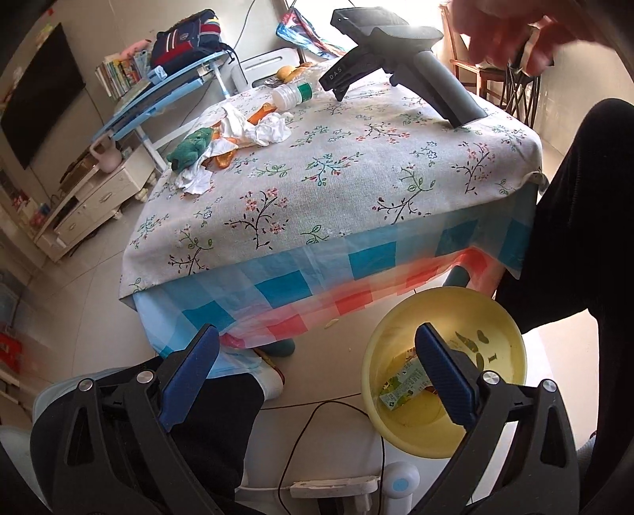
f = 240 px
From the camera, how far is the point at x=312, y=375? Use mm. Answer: 502 mm
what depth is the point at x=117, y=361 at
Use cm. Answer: 64.5 cm
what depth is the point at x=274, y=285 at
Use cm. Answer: 27.5 cm
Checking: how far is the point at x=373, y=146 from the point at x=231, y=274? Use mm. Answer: 189 mm
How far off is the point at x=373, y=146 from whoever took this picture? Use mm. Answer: 202 mm
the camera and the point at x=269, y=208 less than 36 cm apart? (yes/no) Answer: Yes
